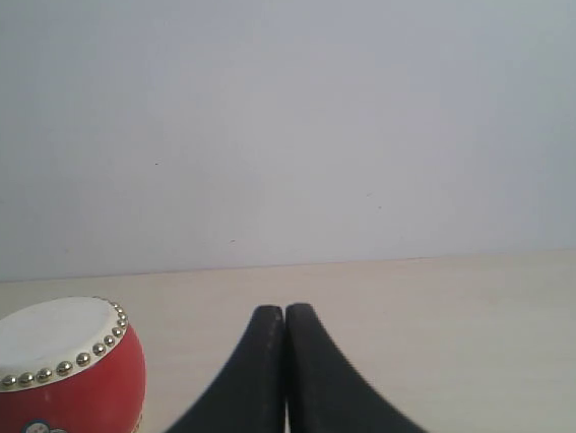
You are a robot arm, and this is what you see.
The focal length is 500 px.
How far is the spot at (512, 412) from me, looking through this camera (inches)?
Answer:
I'd say 16.6 in.
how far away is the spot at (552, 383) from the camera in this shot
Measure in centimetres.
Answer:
Approximately 44.9 cm.
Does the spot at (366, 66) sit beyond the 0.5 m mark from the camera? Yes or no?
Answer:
yes
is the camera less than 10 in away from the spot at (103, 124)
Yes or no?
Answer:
no
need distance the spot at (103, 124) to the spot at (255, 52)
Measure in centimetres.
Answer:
It's about 21.8 cm.
